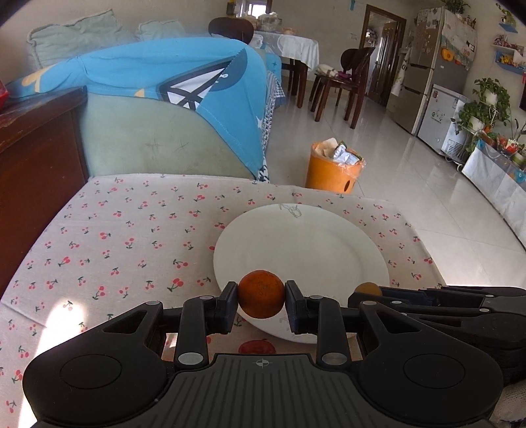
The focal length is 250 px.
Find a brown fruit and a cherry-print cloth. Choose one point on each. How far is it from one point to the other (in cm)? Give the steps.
Brown fruit: at (260, 290), depth ≈ 13.6 cm
Cherry-print cloth: at (132, 239), depth ≈ 27.6 cm
Gap in the image plane ≈ 16.4 cm
Depth gap = 27.6 − 13.6 = 14.0 cm
Distance = √(gap in the image plane² + depth gap²) = √(16.4² + 14.0²) = 21.6 cm
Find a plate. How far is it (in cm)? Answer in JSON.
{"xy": [305, 244], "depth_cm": 30.8}
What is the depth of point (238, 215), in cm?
34.5
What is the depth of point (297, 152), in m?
1.381
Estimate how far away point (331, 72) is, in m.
1.783
